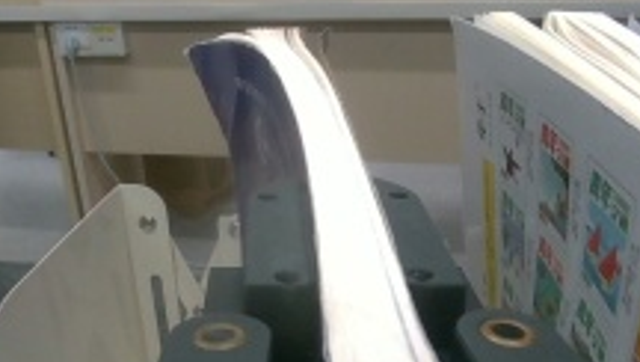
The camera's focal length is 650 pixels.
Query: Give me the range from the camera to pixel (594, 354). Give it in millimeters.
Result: roughly 165 millimeters
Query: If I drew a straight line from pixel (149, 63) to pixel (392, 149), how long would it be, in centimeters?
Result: roughly 61.8 centimeters
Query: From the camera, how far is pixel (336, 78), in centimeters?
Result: roughly 149.9 centimeters
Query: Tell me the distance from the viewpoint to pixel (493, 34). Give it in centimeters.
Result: roughly 21.7 centimeters
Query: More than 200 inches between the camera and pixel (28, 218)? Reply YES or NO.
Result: NO
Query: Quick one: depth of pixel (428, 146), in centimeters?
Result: roughly 155.6 centimeters
